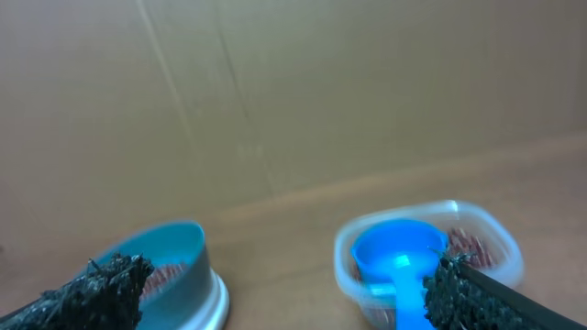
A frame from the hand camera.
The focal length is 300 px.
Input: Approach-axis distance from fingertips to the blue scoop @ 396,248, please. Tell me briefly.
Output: Looks like 191 mm.
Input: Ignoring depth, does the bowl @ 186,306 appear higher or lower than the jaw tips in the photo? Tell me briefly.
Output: In the photo, the bowl @ 186,306 appears lower than the jaw tips.
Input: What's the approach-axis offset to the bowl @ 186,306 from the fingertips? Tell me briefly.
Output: Approx. 149 mm.
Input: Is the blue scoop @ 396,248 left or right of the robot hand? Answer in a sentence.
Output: The answer is right.
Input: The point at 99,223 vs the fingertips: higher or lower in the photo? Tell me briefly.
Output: The point at 99,223 is higher in the photo.
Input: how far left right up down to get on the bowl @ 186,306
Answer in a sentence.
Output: Adjust 111 mm to the left and 197 mm down.
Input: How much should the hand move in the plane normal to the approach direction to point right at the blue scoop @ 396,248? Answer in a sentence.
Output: Aligning the claw with the blue scoop @ 396,248 in the gripper frame takes 117 mm to the right and 154 mm down.
